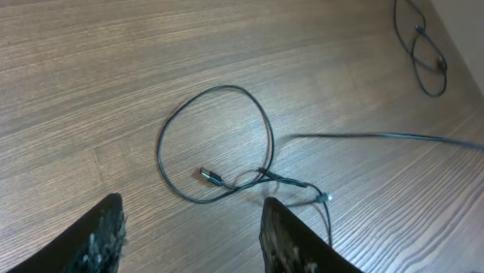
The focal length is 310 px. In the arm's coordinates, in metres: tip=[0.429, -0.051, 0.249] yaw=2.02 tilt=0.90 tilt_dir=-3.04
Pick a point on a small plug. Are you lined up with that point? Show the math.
Small plug: pixel (210, 175)
Where the gripper would land, going straight down: (92, 216)
Error right in the image ≈ 0.134 m
Error up in the image ≈ 0.050 m
Image right, in the arm's axes = (cos(yaw), sin(yaw)) = (cos(2.02), sin(2.02)) = (-0.434, 0.901)
Image up, in the arm's axes = (-sin(yaw), cos(yaw)) = (-0.901, -0.434)
Move = error right × image right + error up × image up = 0.134 × (-0.434, 0.901) + 0.050 × (-0.901, -0.434) = (-0.103, 0.099) m
Target = tip + move = (0.429, -0.051) + (-0.103, 0.099) = (0.326, 0.048) m
Distance to move = √((-0.103)² + 0.099²) = 0.143 m
Lined up (within 0.02 m)? 0.143 ≥ 0.02, so no
